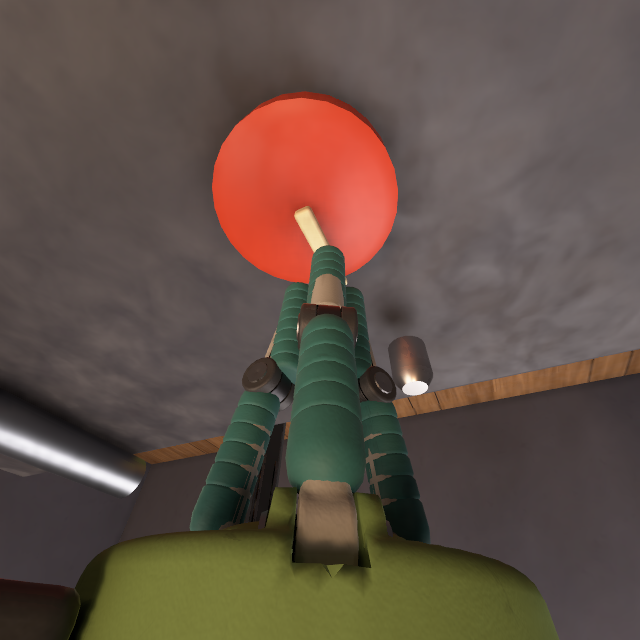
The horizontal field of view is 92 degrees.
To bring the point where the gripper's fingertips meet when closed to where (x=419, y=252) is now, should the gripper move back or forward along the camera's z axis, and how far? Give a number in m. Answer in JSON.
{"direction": "forward", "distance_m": 0.058}

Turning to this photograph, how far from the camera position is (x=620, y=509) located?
3.803 feet

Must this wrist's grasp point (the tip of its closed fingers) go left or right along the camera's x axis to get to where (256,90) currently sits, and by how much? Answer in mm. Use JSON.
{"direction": "left", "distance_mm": 30}

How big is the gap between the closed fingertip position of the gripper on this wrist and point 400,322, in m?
0.12

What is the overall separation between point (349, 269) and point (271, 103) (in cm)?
8.6

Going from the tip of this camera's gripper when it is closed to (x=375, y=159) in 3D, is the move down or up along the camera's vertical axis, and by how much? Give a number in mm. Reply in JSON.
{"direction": "up", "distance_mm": 61}

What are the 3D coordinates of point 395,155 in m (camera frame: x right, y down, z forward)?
(0.038, -0.082, 0.152)

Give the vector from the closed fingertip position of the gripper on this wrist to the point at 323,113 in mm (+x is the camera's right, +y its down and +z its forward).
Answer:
(-1, -75, -7)

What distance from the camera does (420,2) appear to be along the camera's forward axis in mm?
116

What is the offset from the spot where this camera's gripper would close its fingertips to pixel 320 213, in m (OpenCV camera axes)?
(-0.002, -0.044, 0.020)

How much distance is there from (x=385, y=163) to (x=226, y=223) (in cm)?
8.3

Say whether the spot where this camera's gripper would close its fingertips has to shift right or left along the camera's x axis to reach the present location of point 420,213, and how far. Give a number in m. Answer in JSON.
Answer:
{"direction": "right", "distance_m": 0.054}

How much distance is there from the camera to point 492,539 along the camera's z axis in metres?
1.26

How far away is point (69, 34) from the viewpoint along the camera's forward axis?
126mm

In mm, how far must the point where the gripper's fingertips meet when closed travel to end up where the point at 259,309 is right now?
106

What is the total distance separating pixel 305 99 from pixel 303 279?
0.09 metres

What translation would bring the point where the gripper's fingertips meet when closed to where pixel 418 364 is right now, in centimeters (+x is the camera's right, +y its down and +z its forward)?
(6.0, 3.7, 6.1)

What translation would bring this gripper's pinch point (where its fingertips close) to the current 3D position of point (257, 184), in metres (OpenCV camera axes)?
(-0.031, -0.054, 0.012)

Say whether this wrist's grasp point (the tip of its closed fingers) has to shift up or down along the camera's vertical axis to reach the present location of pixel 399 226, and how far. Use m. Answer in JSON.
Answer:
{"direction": "up", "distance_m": 0.045}

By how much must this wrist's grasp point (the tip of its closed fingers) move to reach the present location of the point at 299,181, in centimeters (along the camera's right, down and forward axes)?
(-1.2, -5.5, 1.0)
